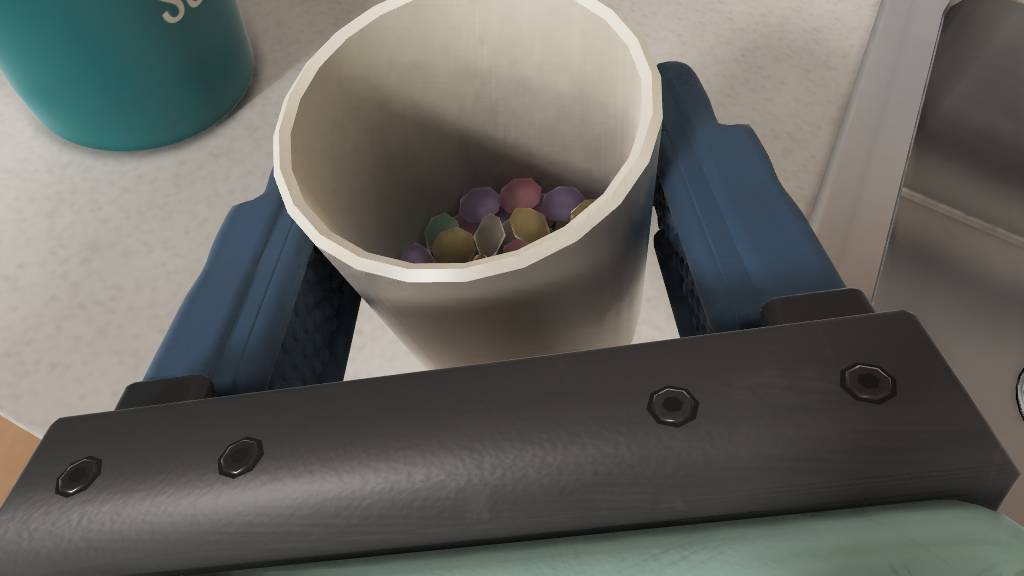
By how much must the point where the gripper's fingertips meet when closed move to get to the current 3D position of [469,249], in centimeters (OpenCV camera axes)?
(-0.6, 2.3, 0.8)

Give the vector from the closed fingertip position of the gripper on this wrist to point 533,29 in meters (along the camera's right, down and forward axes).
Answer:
(0.008, -0.017, -0.026)

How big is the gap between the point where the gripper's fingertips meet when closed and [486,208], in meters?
0.017

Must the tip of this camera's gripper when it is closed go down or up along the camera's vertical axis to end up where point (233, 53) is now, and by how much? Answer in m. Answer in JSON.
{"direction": "up", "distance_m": 0.078}

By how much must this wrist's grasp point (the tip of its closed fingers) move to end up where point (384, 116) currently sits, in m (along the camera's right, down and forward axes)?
(-0.022, -0.003, -0.015)

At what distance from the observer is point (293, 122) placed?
0.110 metres

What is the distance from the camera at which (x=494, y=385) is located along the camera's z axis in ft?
0.222

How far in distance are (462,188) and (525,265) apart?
0.262 ft

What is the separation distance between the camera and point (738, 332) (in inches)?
2.66

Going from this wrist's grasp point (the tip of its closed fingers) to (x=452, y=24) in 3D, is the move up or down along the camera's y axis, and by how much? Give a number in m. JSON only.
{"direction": "up", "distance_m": 0.019}

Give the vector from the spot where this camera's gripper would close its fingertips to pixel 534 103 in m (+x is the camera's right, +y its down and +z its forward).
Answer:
(0.009, -0.008, -0.008)

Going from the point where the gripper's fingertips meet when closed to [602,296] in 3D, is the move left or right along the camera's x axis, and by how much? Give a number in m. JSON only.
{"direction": "right", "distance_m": 0.020}

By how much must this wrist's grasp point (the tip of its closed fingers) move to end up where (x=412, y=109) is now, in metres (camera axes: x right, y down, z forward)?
(-0.017, -0.006, -0.011)

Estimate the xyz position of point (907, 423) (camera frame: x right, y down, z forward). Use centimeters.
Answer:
(3.4, 1.2, 5.7)

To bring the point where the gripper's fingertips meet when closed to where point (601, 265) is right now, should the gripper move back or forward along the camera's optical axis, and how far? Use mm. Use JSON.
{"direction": "back", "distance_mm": 46}

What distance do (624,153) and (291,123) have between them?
0.062 meters

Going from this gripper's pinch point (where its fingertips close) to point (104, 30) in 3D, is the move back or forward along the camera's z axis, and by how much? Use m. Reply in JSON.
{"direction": "forward", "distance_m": 0.099}

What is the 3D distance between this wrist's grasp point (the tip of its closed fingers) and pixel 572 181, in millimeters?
22

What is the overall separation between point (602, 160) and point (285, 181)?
69mm

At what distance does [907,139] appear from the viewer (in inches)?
13.95
